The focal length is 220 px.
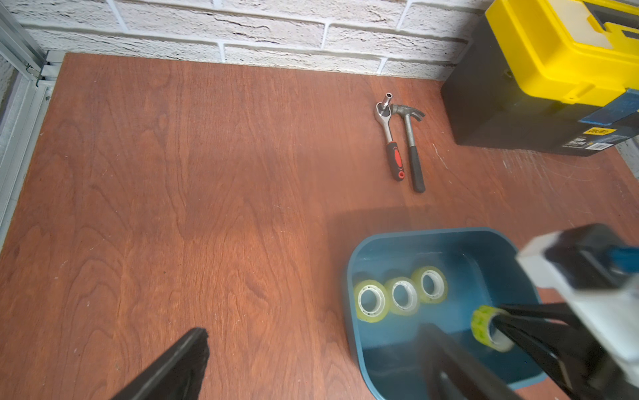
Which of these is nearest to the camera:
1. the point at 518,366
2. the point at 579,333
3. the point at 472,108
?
the point at 579,333

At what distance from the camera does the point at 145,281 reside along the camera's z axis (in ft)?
0.886

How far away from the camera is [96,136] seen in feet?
1.056

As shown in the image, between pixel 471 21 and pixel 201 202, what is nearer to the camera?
pixel 201 202

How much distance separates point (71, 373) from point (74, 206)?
17.8cm

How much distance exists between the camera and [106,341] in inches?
9.62

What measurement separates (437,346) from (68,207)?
1.356ft

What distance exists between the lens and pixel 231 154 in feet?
1.140

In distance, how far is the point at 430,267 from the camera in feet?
1.051

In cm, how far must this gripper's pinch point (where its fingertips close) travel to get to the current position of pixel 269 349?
21.3

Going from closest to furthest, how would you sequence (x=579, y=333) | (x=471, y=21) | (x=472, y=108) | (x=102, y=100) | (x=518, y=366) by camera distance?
(x=579, y=333), (x=518, y=366), (x=102, y=100), (x=472, y=108), (x=471, y=21)

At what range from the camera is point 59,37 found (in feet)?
1.179

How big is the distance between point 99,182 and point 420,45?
23.07 inches

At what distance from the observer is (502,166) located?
438 mm

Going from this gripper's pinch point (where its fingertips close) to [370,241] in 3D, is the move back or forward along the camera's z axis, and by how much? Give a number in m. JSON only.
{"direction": "forward", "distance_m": 0.175}

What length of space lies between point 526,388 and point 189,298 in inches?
17.83

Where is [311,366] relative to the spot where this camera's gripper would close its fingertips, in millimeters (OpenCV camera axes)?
(-5, 132, 174)

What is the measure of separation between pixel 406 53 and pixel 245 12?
0.315 metres

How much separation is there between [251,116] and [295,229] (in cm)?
19.7

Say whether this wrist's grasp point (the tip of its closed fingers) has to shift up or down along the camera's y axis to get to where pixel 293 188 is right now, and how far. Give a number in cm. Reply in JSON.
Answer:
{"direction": "up", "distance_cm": 7.3}

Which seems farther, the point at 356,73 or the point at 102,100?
the point at 356,73

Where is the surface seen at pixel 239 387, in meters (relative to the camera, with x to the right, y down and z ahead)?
(-0.085, 0.191, 0.251)

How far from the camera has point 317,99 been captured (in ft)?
1.369

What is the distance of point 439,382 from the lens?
0.083 meters

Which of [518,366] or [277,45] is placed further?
[277,45]

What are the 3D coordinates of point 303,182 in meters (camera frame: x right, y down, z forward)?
(-0.019, -0.032, 0.352)

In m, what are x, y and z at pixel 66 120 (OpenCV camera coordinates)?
(-0.359, -0.113, 0.322)
